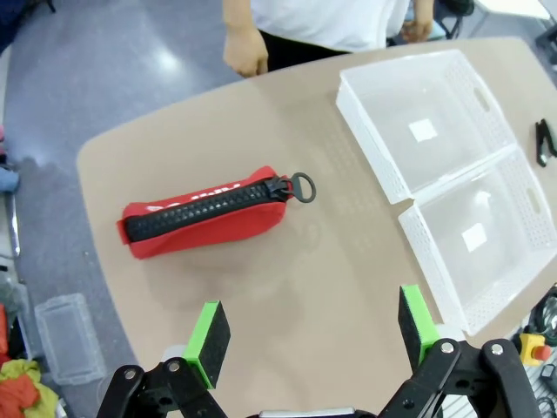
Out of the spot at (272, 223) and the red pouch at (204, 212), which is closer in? the red pouch at (204, 212)
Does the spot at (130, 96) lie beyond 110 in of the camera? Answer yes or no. no
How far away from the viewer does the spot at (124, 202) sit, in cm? 42.9 cm
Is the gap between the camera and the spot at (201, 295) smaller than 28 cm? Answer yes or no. no
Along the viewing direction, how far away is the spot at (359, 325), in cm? 42.5 cm
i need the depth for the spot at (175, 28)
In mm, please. 1591 mm
